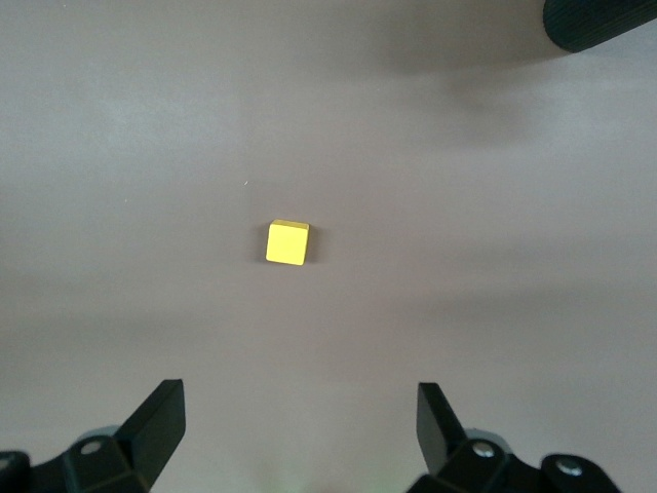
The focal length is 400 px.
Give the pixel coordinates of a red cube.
no red cube visible
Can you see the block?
yes
